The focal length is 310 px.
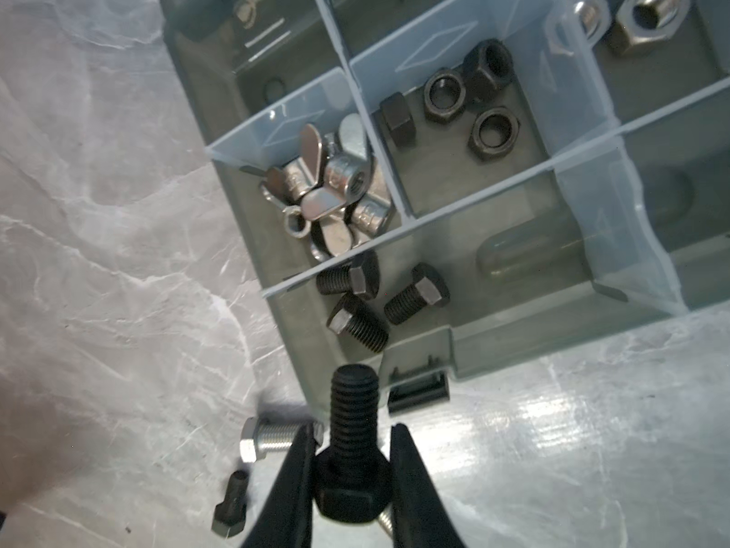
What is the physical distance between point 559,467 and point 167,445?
270 mm

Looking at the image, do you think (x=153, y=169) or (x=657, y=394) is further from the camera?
(x=153, y=169)

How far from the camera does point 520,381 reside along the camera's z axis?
176mm

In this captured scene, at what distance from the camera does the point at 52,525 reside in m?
0.28

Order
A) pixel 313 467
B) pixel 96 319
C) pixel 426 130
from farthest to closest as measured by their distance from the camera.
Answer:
1. pixel 96 319
2. pixel 426 130
3. pixel 313 467

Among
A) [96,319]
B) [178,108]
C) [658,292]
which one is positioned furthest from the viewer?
[96,319]

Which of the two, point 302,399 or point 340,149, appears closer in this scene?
point 340,149

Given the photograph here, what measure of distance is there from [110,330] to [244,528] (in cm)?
17.5

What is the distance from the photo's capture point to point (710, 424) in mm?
160

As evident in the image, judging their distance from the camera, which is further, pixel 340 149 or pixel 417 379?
pixel 340 149

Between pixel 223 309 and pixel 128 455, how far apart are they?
0.504 ft

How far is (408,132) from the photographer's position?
0.15 meters

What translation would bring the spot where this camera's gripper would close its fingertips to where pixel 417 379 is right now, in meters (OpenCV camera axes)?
(0.027, -0.005, 0.039)

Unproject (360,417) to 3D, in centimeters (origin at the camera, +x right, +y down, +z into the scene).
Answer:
(-0.1, 3.6, 8.3)

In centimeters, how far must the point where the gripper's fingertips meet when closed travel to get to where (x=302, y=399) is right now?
12.0

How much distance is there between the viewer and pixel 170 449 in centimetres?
23.6

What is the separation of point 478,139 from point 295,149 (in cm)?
9.5

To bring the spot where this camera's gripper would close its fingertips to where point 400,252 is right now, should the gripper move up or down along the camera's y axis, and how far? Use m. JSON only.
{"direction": "up", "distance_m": 0.060}

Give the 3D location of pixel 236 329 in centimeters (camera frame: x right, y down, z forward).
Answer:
(-8.9, 3.5, 21.0)

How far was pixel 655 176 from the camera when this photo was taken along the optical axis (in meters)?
0.15

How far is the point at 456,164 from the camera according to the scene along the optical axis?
0.17 m

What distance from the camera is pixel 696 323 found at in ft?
0.51

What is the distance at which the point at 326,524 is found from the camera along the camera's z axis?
21.5 centimetres

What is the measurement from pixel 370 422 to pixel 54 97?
1.033 feet

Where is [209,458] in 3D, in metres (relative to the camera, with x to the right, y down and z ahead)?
(-0.117, 0.130, 0.229)

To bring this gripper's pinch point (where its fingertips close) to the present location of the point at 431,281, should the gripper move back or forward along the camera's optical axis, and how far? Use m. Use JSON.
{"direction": "forward", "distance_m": 0.058}

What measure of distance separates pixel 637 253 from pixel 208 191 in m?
0.23
